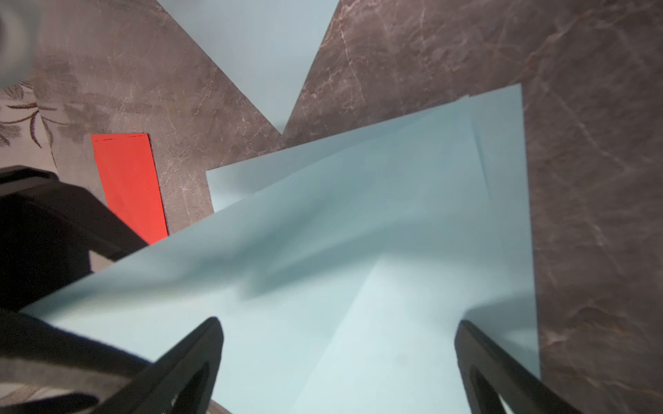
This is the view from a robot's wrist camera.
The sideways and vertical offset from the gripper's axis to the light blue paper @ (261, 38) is 0.04 m to the left and 0.11 m up.
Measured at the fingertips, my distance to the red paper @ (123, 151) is 0.32 m.
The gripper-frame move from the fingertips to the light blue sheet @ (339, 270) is 0.00 m to the right, 0.00 m up and 0.03 m forward.
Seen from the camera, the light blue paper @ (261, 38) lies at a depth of 0.12 m.
